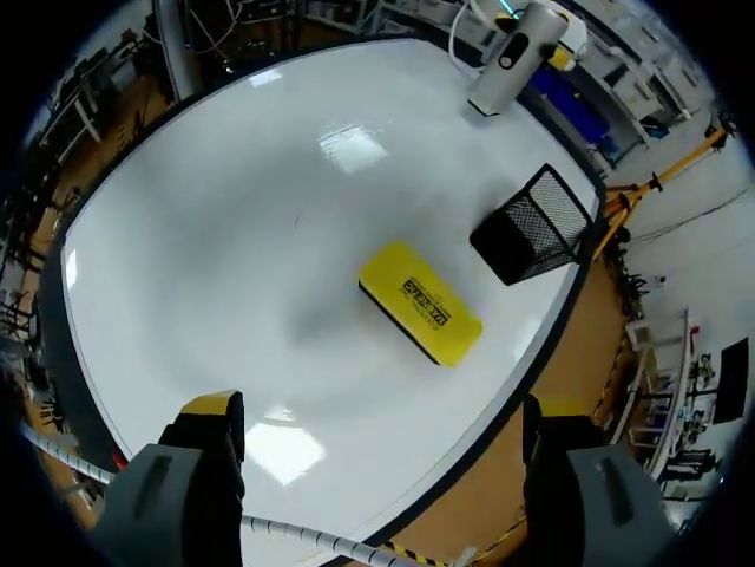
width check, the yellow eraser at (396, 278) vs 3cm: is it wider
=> Yes
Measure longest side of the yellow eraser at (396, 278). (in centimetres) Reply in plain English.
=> A ruler laid along the yellow eraser at (396, 278) would read about 10.7cm.
